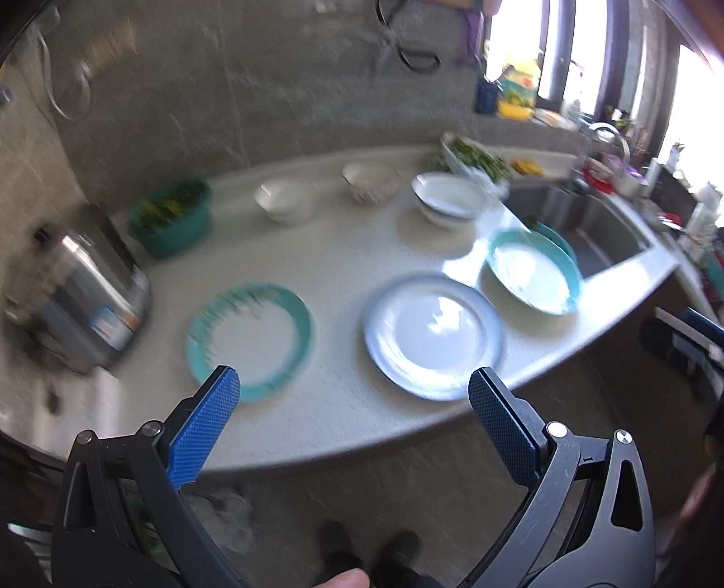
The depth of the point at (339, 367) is 37.4 cm.
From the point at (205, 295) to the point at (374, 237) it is 34.7 cm.
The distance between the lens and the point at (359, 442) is 31.0 cm.
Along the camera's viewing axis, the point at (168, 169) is 50.4 cm out.
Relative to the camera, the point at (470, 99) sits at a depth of 62.4 cm.
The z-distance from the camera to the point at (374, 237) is 55.7 cm.
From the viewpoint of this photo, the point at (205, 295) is 46.3 cm away.
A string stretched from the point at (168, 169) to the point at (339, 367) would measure 58.4 cm.
